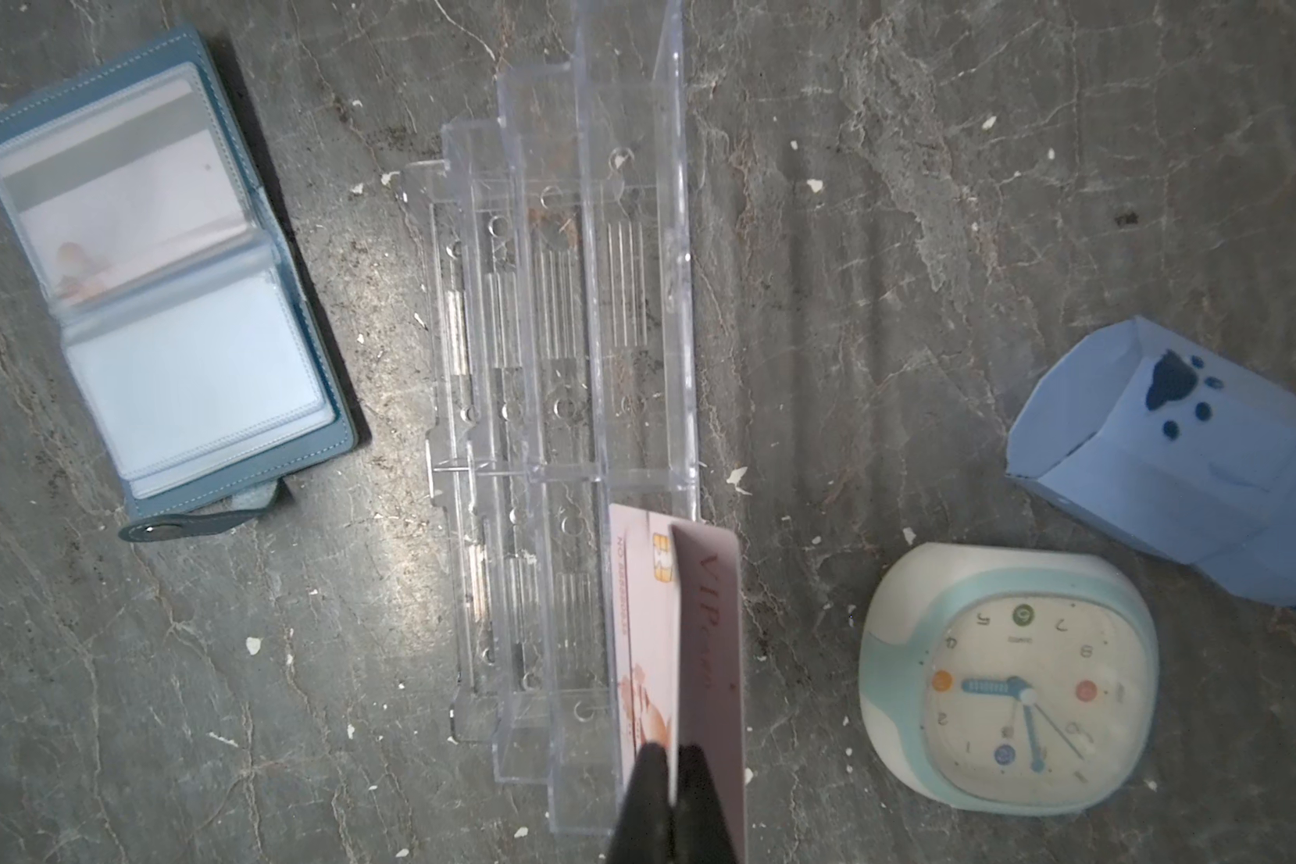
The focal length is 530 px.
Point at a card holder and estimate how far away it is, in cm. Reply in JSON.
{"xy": [118, 164], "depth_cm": 20.3}
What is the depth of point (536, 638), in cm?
22.9
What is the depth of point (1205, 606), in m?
0.22
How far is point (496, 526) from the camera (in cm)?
22.4
